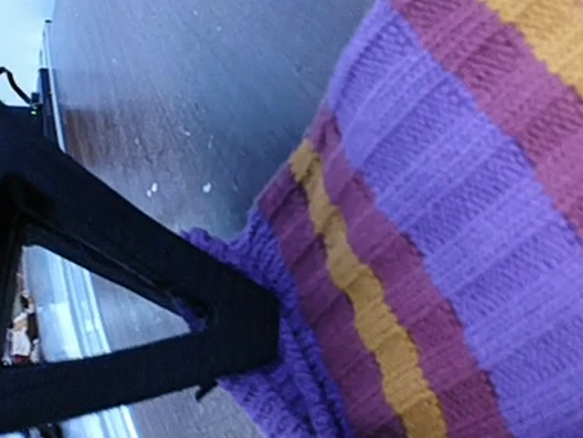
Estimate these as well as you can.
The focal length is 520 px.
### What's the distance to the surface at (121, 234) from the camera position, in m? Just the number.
0.096

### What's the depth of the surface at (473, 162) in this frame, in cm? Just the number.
6.5

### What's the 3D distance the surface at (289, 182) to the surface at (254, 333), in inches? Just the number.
1.3

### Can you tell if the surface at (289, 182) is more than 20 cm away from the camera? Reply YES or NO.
NO

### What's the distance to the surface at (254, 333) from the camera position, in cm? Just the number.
10.6

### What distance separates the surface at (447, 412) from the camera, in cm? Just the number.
7.1

